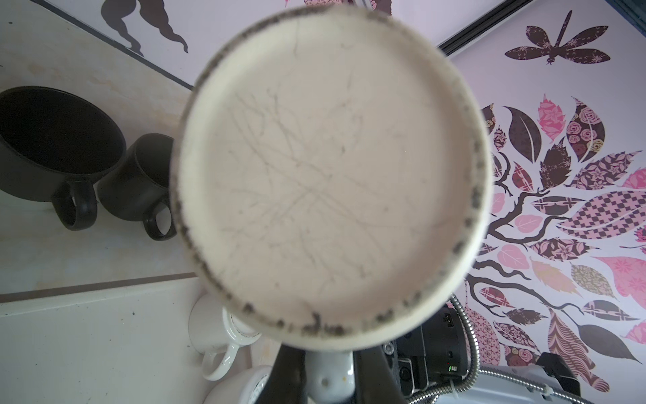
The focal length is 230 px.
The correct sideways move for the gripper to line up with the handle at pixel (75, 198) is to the left.
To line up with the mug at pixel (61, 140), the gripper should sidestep left.
